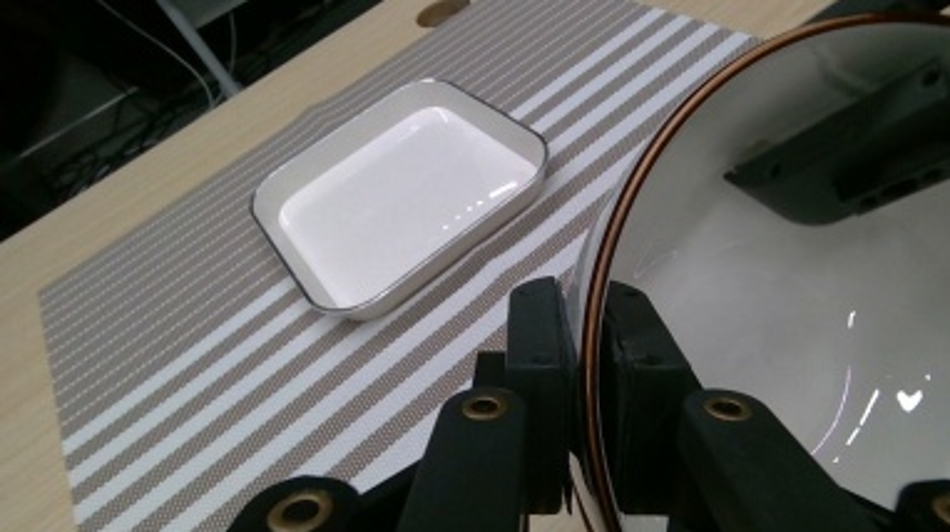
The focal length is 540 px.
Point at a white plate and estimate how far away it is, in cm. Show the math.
Pixel: (374, 207)
Edges: (288, 269), (512, 120)
Span in the image = sqrt((512 - 288)^2 + (269 - 120)^2) = 269 px
Physical span: about 15.2 cm
Distance from the camera = focal length * physical span / span in the image = 540 * 15.2 / 269 = 30.5 cm
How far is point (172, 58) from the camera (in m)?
1.820
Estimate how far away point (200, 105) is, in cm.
191.0
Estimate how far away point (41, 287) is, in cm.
37.3
